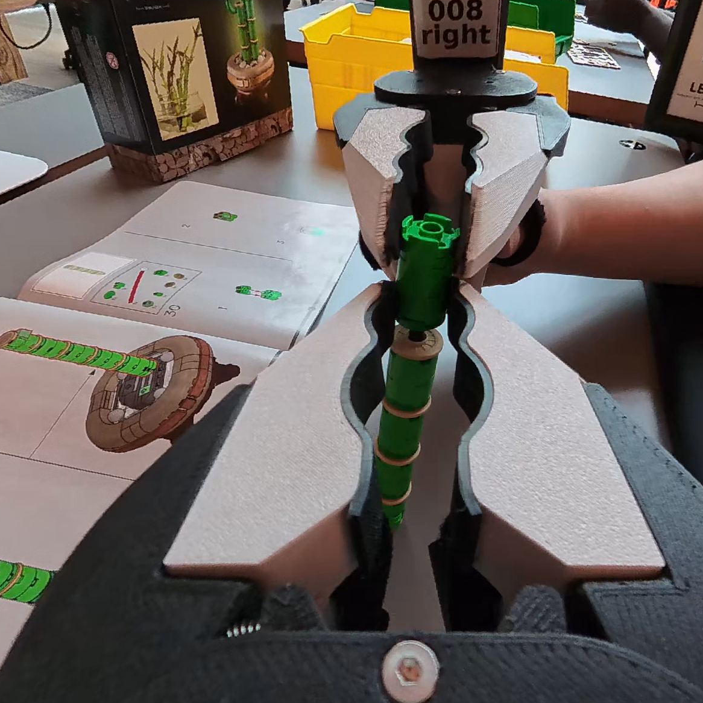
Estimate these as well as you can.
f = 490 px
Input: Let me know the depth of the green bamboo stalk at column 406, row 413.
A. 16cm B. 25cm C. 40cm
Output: A. 16cm
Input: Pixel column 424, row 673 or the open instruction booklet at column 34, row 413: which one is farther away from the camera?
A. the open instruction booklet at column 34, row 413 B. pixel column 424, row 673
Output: A. the open instruction booklet at column 34, row 413
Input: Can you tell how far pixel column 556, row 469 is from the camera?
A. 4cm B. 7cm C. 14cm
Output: B. 7cm
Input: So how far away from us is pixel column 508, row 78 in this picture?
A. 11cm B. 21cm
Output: B. 21cm
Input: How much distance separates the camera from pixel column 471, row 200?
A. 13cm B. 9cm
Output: A. 13cm
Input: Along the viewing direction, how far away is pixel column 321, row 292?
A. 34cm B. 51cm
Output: A. 34cm
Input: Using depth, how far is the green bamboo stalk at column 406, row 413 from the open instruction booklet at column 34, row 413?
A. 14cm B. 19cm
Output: B. 19cm
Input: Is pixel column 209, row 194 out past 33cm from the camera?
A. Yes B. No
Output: A. Yes
